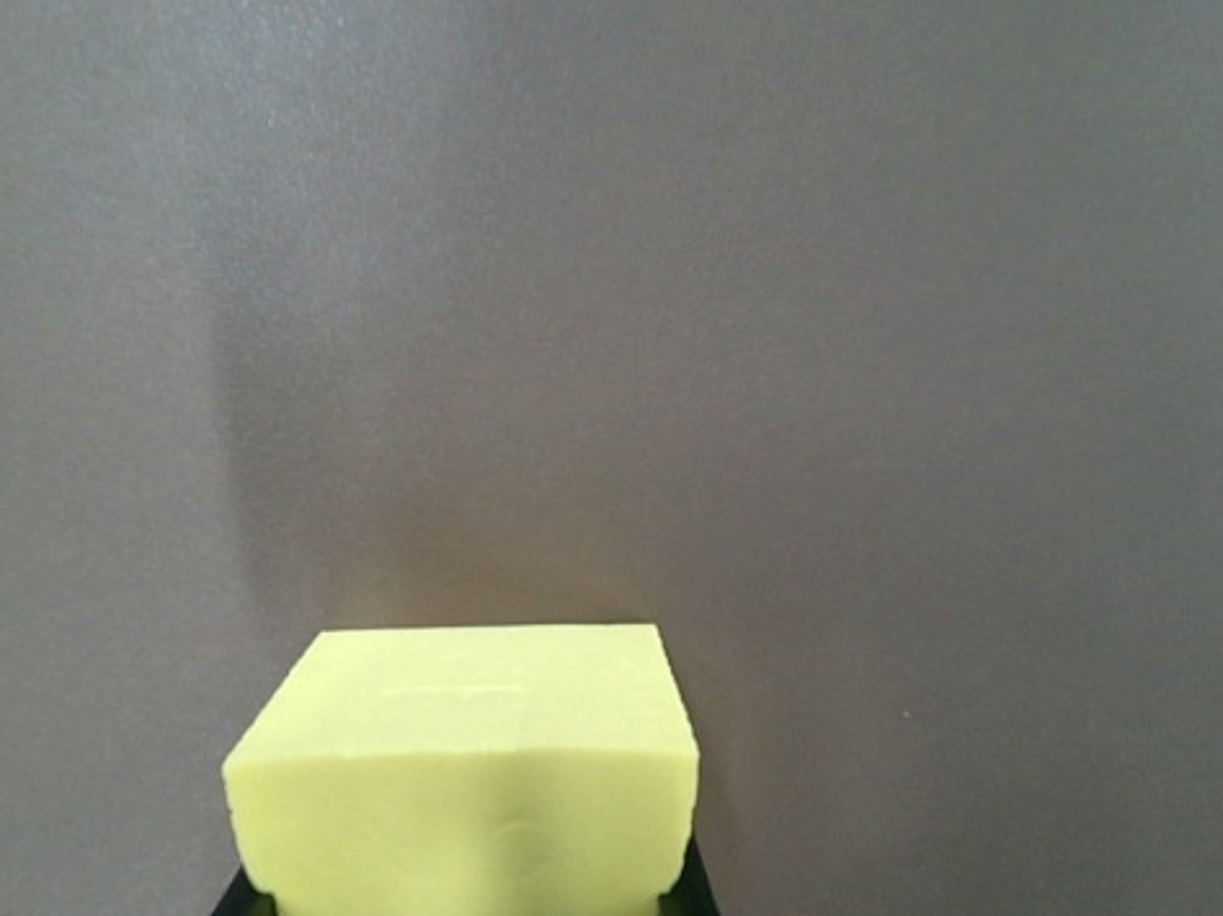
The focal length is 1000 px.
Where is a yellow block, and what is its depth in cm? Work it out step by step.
Location: (460, 803)
Edges: (248, 872), (677, 872)
Apparent size = 677 - 248 = 429 px
Actual size ≈ 5.6 cm
Distance from the camera = focal length * actual size / apparent size = 1000 * 5.6 / 429 = 13.1 cm
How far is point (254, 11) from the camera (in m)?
0.171
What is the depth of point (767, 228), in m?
0.178
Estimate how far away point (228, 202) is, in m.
0.175
